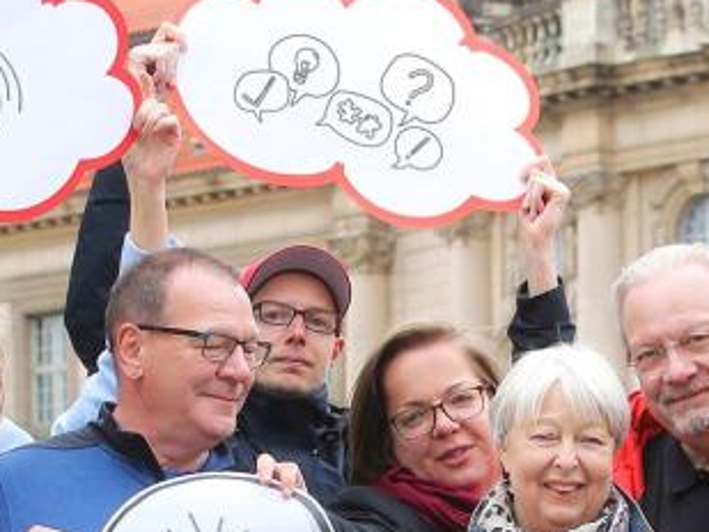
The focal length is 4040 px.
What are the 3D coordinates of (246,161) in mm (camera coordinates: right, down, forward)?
(-251, -243, 9436)

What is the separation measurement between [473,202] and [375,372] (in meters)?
1.09

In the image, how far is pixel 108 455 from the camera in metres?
7.77

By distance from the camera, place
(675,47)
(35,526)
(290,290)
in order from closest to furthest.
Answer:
(35,526) → (290,290) → (675,47)

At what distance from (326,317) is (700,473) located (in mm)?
982

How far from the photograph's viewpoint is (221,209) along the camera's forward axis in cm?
4546

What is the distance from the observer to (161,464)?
7.78m

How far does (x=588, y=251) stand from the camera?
133 feet

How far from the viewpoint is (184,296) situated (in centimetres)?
762

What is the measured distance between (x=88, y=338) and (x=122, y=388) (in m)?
1.25

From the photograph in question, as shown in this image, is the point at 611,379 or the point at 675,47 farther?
the point at 675,47

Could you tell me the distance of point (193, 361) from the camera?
25.0 ft

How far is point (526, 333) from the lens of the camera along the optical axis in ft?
29.3

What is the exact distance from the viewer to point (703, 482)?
27.6 feet

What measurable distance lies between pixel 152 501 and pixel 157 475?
24 cm

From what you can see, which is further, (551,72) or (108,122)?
(551,72)

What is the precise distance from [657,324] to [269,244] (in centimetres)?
3655

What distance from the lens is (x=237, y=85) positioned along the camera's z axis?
9.48 metres

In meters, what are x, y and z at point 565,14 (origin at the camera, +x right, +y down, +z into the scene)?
(2.09, -2.49, 40.10)

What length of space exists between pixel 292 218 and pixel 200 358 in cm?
3700

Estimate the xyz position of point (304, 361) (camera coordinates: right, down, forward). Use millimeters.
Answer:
(-111, 209, 8890)

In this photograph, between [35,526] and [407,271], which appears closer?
[35,526]

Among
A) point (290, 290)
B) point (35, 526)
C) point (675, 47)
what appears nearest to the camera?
point (35, 526)
